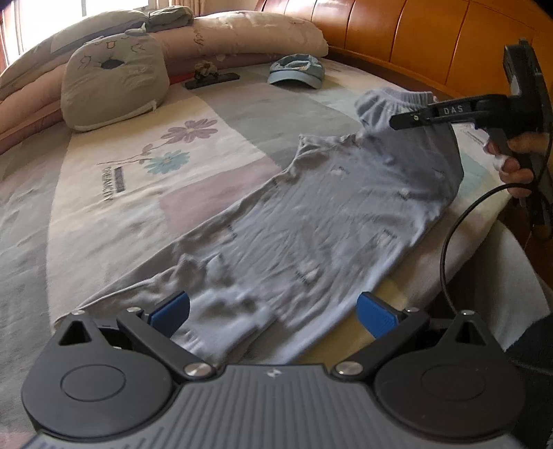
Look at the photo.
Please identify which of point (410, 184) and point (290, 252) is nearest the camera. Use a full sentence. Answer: Of point (410, 184) and point (290, 252), the lower depth value goes to point (290, 252).
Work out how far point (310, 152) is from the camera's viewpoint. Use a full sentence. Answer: The estimated depth of point (310, 152) from the camera is 35.8 centimetres.
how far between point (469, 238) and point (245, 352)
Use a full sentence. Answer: Point (245, 352) lies at a distance from point (469, 238) of about 31.6 centimetres.
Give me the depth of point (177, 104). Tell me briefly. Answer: The photo places point (177, 104) at a depth of 53.7 centimetres.
